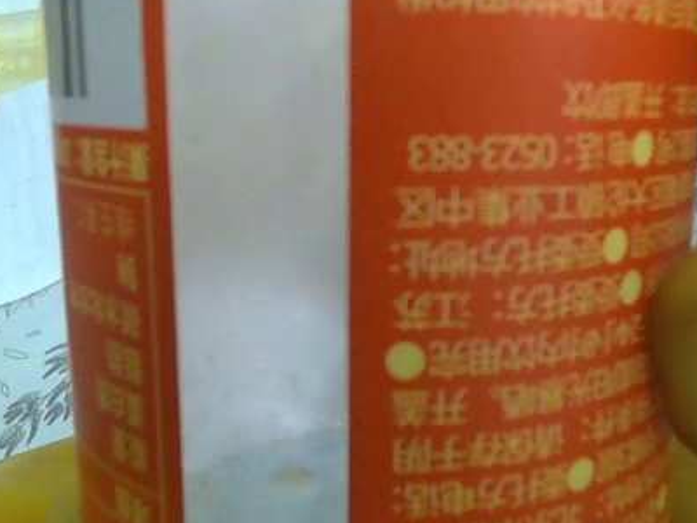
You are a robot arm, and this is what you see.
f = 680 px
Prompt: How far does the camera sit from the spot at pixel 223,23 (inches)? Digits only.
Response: 1.8

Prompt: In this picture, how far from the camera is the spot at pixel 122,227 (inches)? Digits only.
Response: 2.1

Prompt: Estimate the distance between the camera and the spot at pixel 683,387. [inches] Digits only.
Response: 1.9

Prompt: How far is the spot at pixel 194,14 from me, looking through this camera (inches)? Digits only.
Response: 1.9

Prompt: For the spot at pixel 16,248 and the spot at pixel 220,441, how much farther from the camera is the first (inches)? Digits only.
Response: 11.2

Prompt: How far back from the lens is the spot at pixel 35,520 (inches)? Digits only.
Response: 2.7

